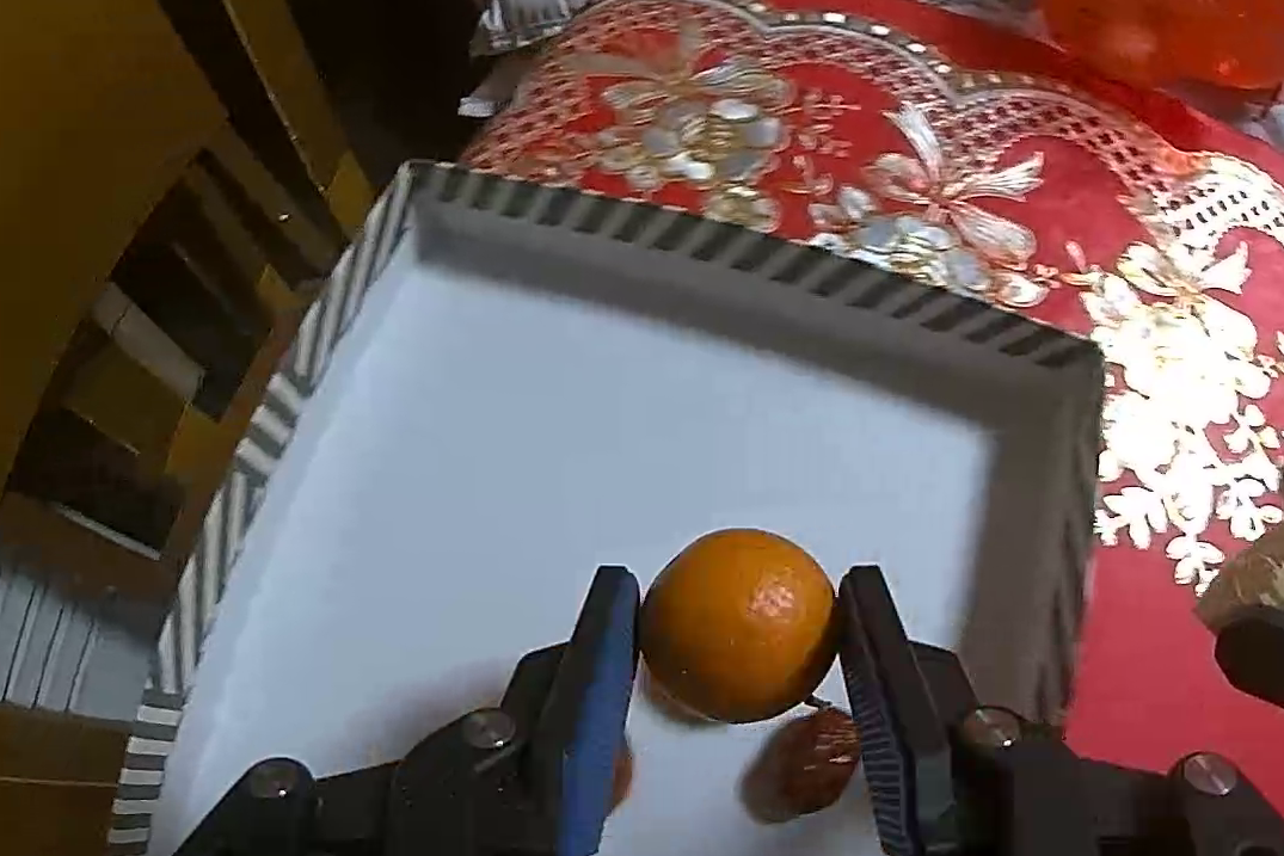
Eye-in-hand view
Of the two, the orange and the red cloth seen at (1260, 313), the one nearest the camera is the orange.
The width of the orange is 2.9 cm.
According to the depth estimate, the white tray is 21.6 cm from the camera.
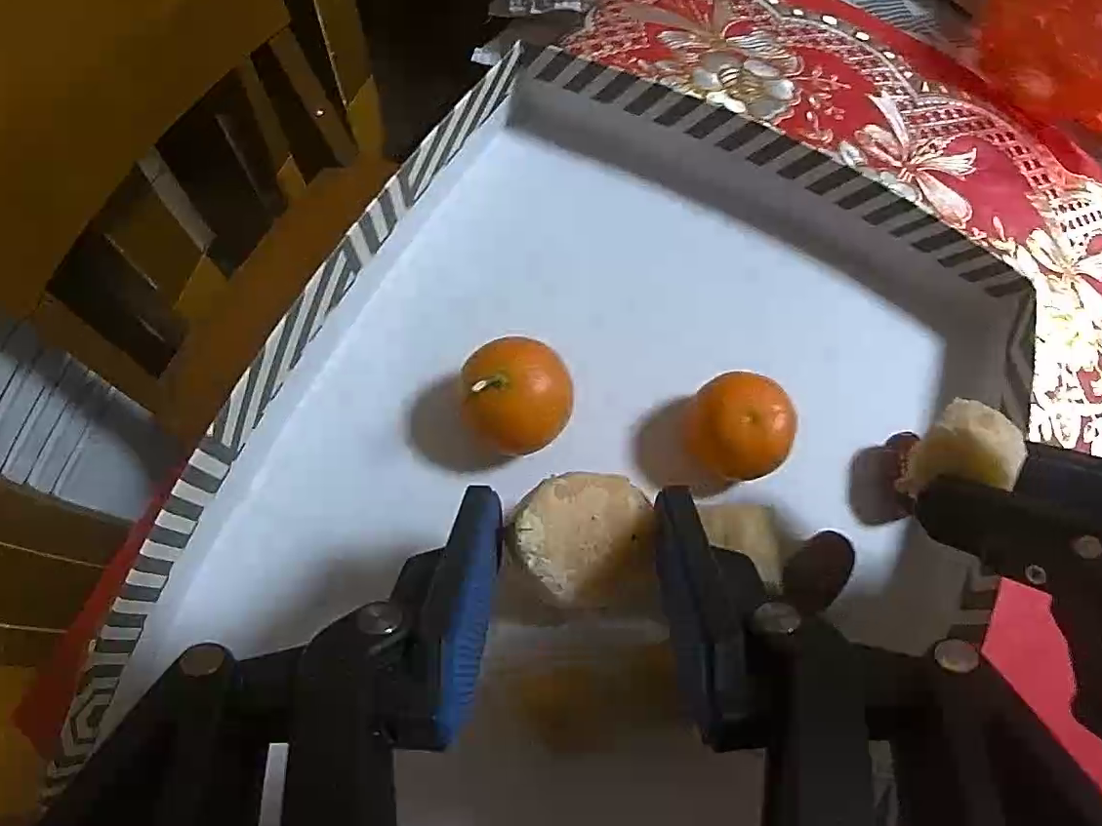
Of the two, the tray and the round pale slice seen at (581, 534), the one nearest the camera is the round pale slice.
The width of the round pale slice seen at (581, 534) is 2.7 cm.
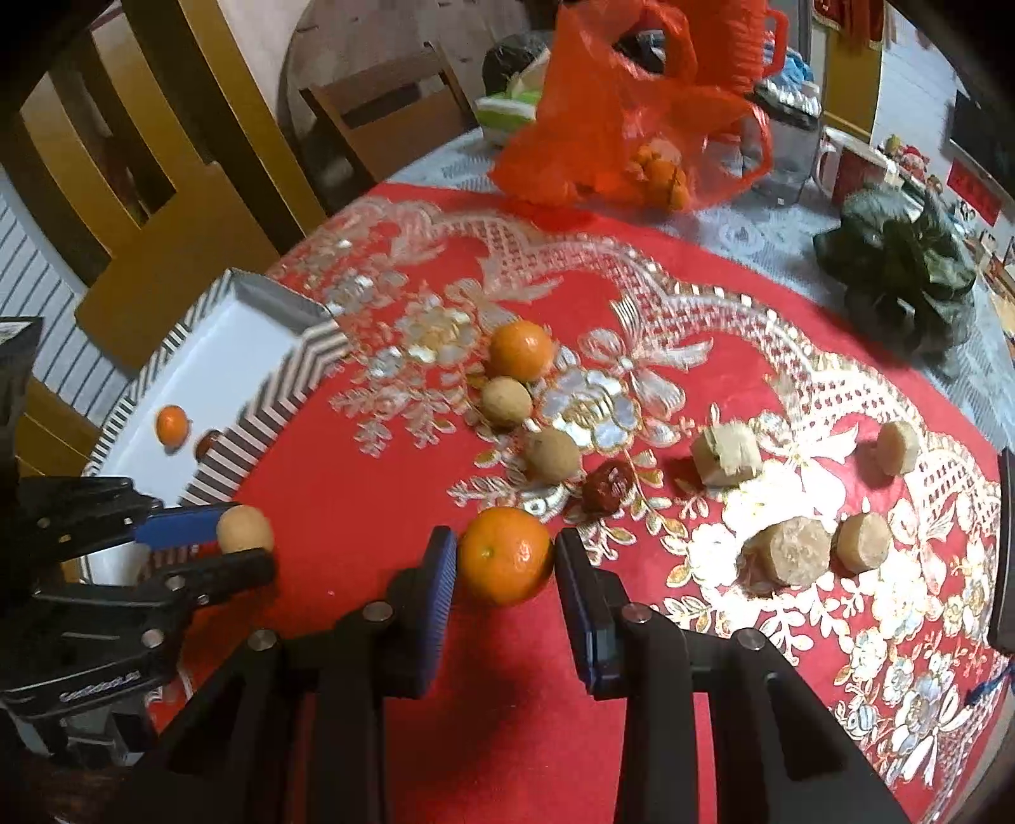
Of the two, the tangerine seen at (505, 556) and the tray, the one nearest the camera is the tangerine.
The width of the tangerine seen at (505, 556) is 2.9 cm.
